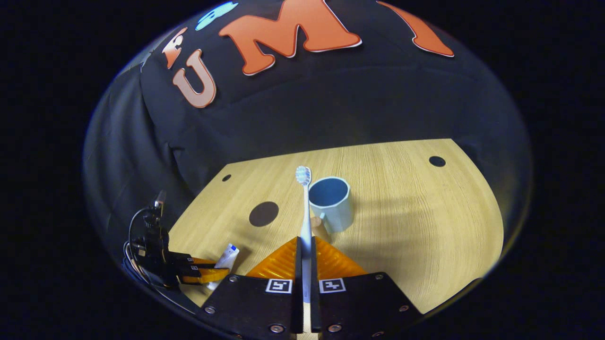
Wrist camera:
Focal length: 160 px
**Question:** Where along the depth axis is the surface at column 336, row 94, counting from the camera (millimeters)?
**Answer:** Estimated at 376 mm.

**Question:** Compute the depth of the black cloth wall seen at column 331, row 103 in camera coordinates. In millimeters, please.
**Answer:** Roughly 406 mm from the viewpoint.

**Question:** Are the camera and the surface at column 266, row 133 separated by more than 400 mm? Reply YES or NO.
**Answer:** YES

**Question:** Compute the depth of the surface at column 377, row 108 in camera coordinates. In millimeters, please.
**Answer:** I'd estimate 372 mm.

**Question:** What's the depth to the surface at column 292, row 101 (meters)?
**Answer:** I'd say 0.432 m.

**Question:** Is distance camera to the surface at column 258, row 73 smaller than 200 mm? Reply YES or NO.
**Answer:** NO

